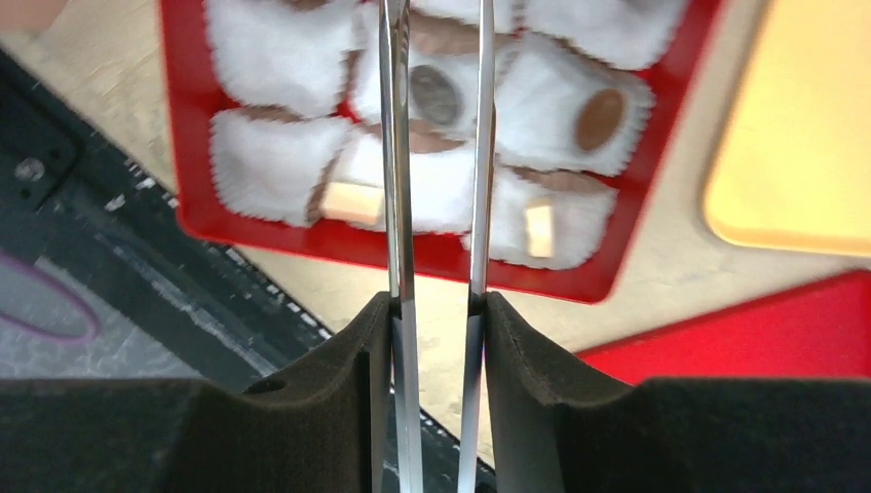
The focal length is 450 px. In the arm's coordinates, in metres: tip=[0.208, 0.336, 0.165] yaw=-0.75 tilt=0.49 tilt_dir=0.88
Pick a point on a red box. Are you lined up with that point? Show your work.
Red box: at (334, 241)
Going straight down, the gripper lands at: (448, 187)
Error right in the picture: about -0.070 m
Error up in the picture: about -0.028 m
Picture right, in the arm's axes = (cos(yaw), sin(yaw)) = (cos(-0.75), sin(-0.75)) = (0.732, -0.682)
Picture up, in the arm's axes = (-sin(yaw), cos(yaw)) = (0.682, 0.732)
Move = error right * picture right + error up * picture up = -0.070 * (0.732, -0.682) + (-0.028) * (0.682, 0.732) = (-0.070, 0.027) m
New position = tip + move = (0.208, 0.336) + (-0.070, 0.027) = (0.138, 0.363) m
Distance to move = sqrt((-0.070)^2 + 0.027^2) = 0.075 m
Lined up (within 0.02 m)? 0.075 >= 0.02, so no
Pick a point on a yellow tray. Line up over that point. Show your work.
Yellow tray: at (788, 194)
Going straight down, the gripper lands at: (448, 187)
Error right in the picture: about 0.216 m
Error up in the picture: about -0.003 m
Picture right, in the arm's axes = (cos(yaw), sin(yaw)) = (cos(-0.75), sin(-0.75)) = (0.732, -0.682)
Picture up, in the arm's axes = (-sin(yaw), cos(yaw)) = (0.682, 0.732)
Move = error right * picture right + error up * picture up = 0.216 * (0.732, -0.682) + (-0.003) * (0.682, 0.732) = (0.156, -0.150) m
New position = tip + move = (0.208, 0.336) + (0.156, -0.150) = (0.364, 0.186) m
Distance to move = sqrt(0.156^2 + (-0.150)^2) = 0.216 m
Lined up already (within 0.02 m)? 0.216 >= 0.02, so no
